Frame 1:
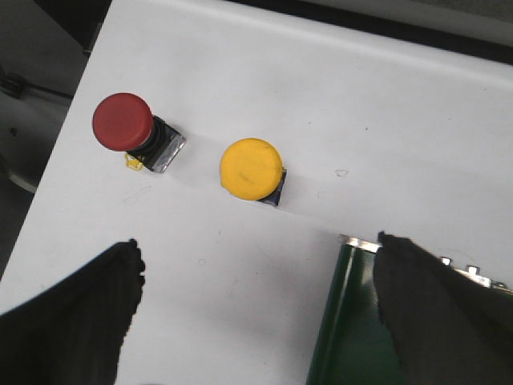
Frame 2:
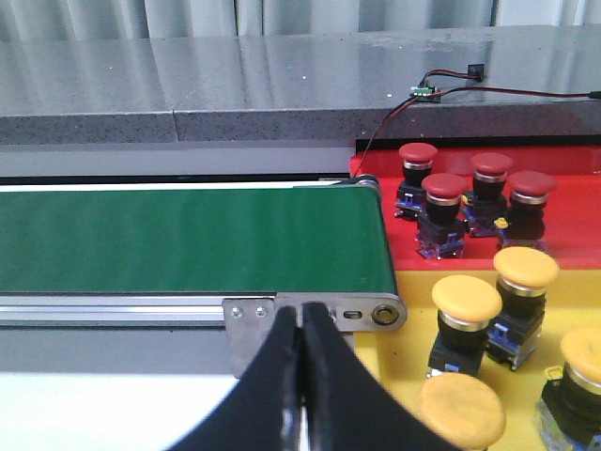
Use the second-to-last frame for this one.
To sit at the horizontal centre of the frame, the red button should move right.
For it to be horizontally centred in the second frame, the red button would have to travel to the left.
